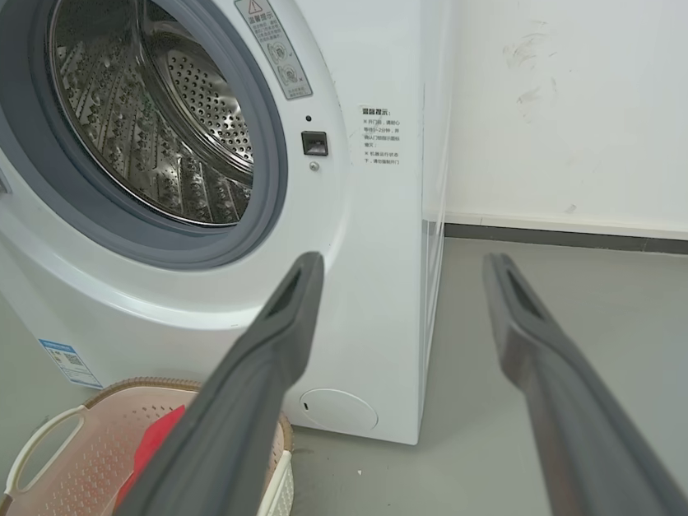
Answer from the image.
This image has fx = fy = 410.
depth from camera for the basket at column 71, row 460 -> Around 0.552 meters.
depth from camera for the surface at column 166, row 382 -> Around 0.592 meters.
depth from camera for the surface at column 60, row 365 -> Around 0.732 meters.
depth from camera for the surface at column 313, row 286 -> Around 0.099 meters.
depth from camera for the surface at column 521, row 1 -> Around 0.701 meters.
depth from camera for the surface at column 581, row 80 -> Around 0.748 meters.
